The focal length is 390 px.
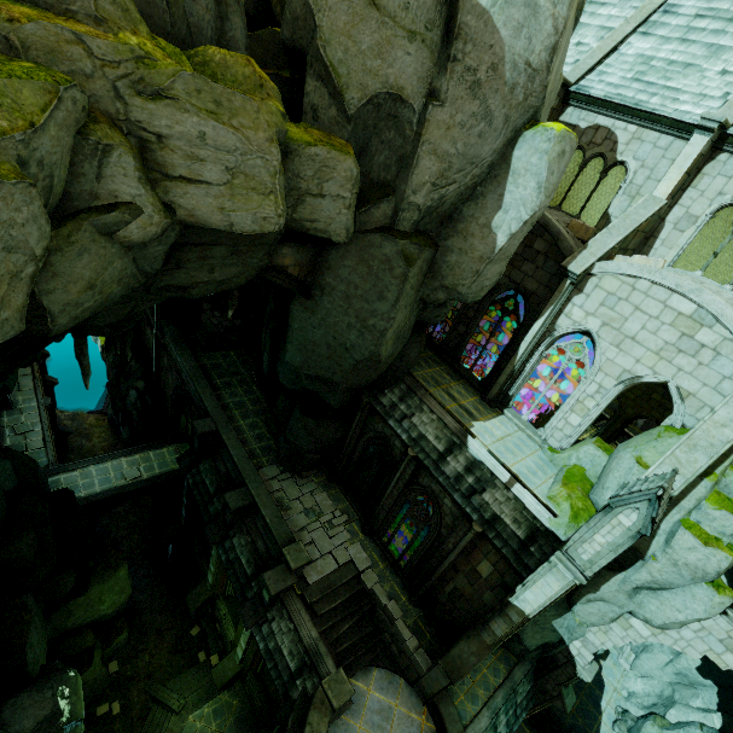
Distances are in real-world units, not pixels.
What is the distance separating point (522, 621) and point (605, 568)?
3.40 m

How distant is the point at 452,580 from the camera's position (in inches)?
588

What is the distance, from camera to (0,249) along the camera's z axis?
460 cm

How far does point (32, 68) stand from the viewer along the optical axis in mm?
5657

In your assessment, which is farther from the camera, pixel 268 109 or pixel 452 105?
pixel 452 105

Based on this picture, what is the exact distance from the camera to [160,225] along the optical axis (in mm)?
7768

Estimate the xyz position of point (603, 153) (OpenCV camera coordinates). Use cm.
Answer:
(947, -849, 1535)

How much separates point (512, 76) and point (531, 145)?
5.66 ft

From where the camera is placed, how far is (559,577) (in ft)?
35.3

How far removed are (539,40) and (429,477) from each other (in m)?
13.5

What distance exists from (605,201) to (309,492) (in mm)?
24511

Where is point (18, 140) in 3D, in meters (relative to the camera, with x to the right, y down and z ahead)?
(-4.45, -2.89, 5.03)

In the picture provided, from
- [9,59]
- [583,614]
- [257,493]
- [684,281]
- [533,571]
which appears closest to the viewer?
[9,59]

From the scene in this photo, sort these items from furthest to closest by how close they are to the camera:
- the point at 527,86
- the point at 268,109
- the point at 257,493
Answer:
1. the point at 257,493
2. the point at 527,86
3. the point at 268,109

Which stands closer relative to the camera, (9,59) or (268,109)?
(9,59)

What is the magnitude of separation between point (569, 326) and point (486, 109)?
7.89m

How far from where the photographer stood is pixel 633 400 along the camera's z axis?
87.8ft

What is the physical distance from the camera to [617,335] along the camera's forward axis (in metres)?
12.9

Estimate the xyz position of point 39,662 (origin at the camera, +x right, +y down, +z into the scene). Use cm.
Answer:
(-1160, 1051, 1383)

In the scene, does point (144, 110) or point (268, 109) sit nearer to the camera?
point (144, 110)

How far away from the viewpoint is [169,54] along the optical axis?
25.6 ft

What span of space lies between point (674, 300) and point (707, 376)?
2435 mm

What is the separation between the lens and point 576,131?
15.9 m
